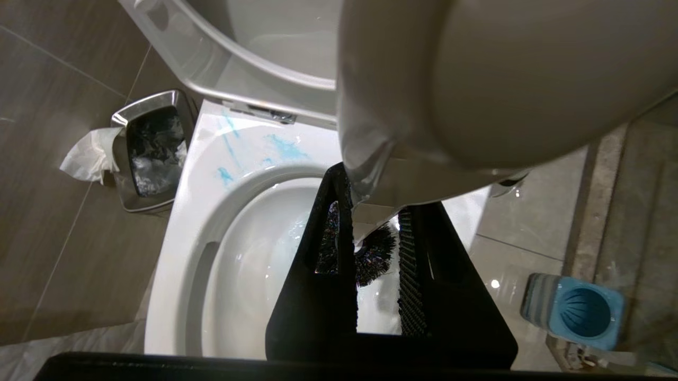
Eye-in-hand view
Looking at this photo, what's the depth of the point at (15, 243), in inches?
Around 22.8 inches.

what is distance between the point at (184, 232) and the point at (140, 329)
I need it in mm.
I'd say 507 millimetres.

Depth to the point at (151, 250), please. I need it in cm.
That's 88.8 centimetres.

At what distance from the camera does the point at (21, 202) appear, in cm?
About 57.3 centimetres from the camera.

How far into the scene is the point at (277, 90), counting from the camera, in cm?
Around 38.5 centimetres.

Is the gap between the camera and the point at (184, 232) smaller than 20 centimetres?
No.

